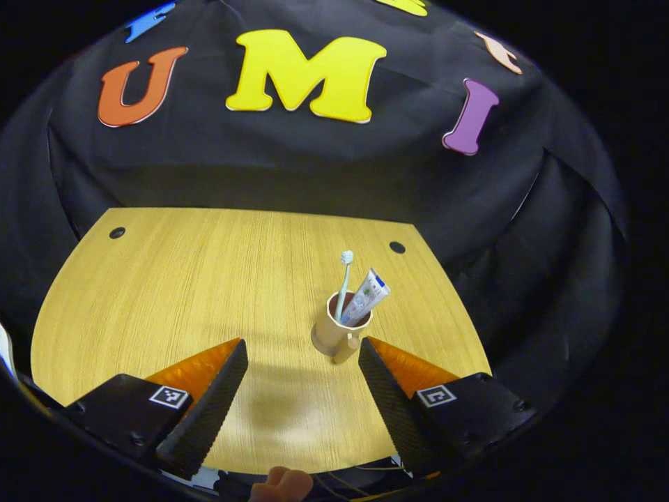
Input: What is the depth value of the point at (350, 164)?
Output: 43.9 cm.
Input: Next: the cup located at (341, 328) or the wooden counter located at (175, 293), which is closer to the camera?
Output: The cup.
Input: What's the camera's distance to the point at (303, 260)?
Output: 45.0 cm.
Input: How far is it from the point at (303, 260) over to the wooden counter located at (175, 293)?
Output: 26.0 cm.
